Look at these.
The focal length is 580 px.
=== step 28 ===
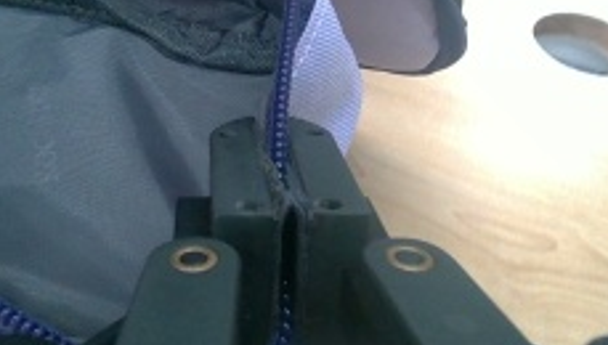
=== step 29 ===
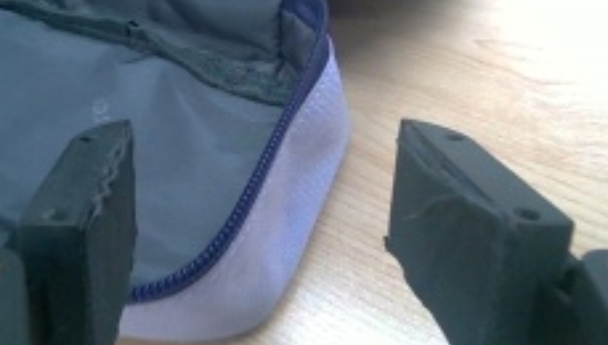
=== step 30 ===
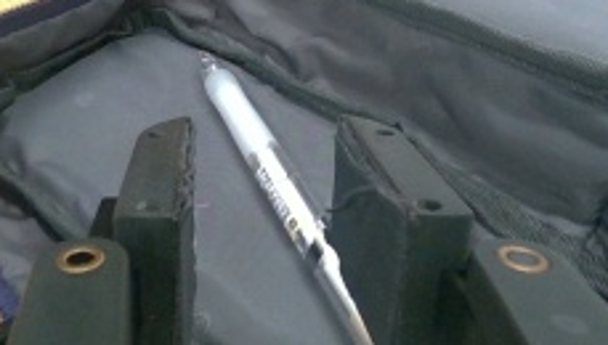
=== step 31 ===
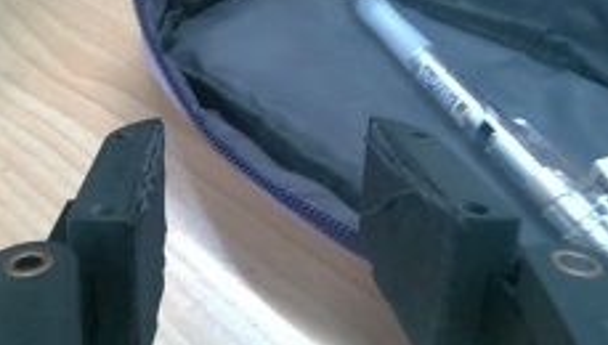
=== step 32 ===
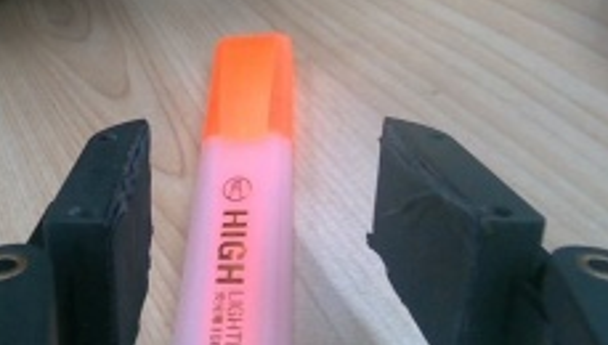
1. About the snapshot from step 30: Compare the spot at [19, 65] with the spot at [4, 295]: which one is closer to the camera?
The closer one is the spot at [4, 295].
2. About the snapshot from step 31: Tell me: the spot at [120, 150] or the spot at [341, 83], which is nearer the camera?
I'd say the spot at [120, 150].
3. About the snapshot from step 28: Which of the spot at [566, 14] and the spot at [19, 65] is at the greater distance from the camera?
Probably the spot at [566, 14].
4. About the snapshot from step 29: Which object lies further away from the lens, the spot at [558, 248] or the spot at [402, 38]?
The spot at [402, 38] is the more distant one.
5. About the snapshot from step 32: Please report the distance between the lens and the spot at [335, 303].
I'd estimate 137 millimeters.
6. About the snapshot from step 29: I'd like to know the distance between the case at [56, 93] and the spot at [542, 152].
Roughly 165 millimeters in a straight line.
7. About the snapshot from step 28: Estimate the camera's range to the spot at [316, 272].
78 millimeters.
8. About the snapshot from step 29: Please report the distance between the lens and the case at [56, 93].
About 202 millimeters.
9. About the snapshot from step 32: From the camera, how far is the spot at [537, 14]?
It's roughly 187 millimeters from the lens.
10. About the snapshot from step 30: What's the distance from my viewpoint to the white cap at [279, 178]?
Close to 177 millimeters.
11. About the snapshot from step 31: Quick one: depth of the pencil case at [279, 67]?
The camera is 210 millimeters from the pencil case at [279, 67].
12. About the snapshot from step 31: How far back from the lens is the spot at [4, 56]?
I'd say 243 millimeters.
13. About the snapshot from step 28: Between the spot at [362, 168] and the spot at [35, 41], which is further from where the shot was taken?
I think the spot at [362, 168].
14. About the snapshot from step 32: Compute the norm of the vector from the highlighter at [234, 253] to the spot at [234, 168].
24 millimeters
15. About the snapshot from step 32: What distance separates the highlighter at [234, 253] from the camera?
Roughly 130 millimeters from the viewpoint.
